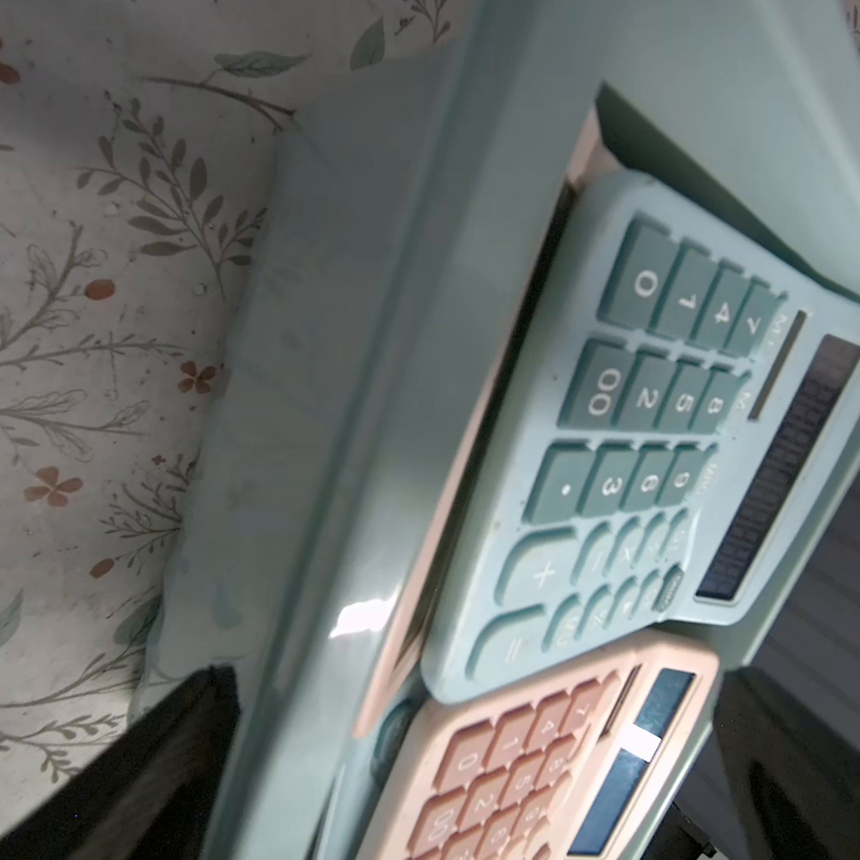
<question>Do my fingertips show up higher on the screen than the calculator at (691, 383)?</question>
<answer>No.</answer>
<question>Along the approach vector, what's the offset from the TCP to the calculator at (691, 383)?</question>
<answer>2.0 in.</answer>
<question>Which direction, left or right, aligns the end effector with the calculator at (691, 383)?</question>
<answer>Right.</answer>
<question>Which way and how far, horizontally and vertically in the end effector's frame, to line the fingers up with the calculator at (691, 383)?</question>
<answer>2.1 in right, 1.4 in up.</answer>
